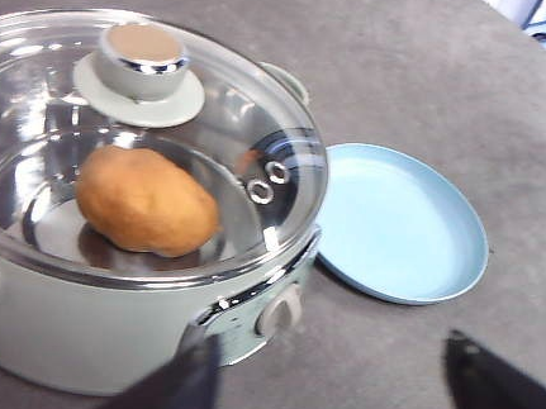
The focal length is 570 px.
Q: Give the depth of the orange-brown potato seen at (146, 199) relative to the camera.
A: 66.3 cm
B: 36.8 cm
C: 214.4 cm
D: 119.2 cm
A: B
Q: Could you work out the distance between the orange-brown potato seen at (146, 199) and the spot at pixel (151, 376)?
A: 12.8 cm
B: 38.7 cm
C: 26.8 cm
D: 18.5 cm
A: C
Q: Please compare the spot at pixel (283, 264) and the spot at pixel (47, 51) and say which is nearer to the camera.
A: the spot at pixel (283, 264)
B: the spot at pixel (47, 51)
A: A
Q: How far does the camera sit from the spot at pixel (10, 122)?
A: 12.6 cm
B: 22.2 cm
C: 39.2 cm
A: C
